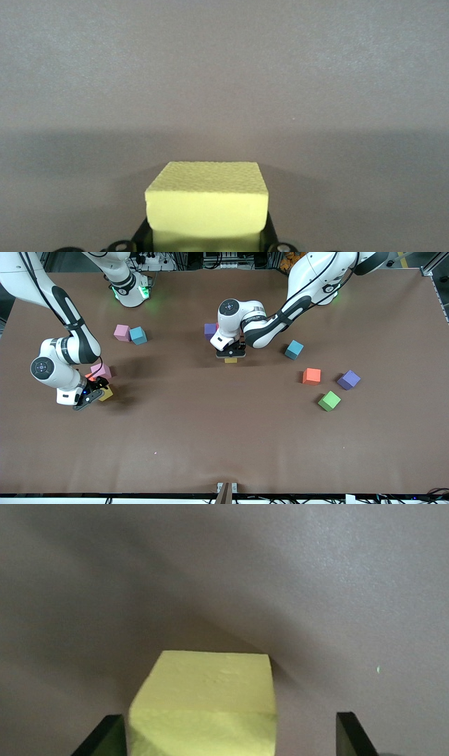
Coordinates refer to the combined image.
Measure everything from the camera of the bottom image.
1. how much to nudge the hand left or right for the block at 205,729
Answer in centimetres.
0.8 cm to the left
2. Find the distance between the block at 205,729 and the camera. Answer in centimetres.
13.6 cm
